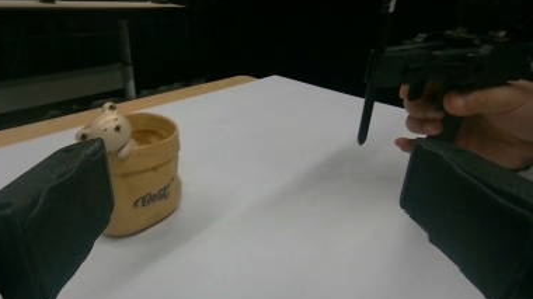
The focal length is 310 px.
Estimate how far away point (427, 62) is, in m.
0.222
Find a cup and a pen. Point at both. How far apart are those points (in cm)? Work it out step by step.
Cup: at (149, 178), depth ~ 23.3 cm
Pen: at (368, 98), depth ~ 23.8 cm
Offset across the image ~ 18.1 cm
Depth offset = 23.8 - 23.3 = 0.5 cm
Total distance = sqrt(offset across the image**2 + depth offset**2) = sqrt(18.1**2 + 0.5**2) = 18.1 cm
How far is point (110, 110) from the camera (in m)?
0.207
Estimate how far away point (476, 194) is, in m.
0.067
